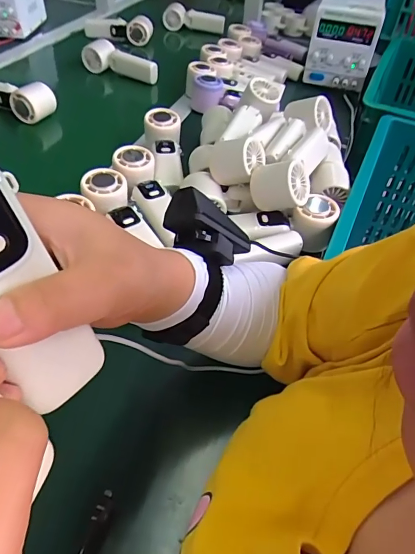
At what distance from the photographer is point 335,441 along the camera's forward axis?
22.8cm

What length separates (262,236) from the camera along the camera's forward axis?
488 mm

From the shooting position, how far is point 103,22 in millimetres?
1000

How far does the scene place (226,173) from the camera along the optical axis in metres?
0.51

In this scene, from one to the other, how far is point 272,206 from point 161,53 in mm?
838

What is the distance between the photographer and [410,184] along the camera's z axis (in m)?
0.75

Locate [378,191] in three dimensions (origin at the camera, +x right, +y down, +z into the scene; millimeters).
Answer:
(331, -166, 786)

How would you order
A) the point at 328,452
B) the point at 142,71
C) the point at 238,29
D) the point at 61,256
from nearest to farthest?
the point at 61,256 → the point at 328,452 → the point at 142,71 → the point at 238,29

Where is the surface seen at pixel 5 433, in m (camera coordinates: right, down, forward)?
(-0.055, 0.043, 0.114)

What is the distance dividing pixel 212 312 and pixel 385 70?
0.92 meters

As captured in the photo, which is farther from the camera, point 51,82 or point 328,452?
point 51,82

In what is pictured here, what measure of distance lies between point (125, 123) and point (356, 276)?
76.4 centimetres

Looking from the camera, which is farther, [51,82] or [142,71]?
[51,82]

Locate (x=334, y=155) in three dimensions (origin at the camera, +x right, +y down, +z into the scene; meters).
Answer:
(0.181, -0.173, 0.578)

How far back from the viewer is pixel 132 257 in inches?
7.19

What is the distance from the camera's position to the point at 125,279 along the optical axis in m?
0.18

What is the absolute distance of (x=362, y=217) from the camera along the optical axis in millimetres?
836

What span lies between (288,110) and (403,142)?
237 millimetres

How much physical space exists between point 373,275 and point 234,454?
5.89 inches

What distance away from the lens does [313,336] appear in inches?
11.55

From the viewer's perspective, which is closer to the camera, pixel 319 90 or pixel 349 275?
pixel 349 275

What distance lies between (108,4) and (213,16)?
457 mm

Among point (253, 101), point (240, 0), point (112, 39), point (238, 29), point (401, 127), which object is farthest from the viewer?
point (240, 0)
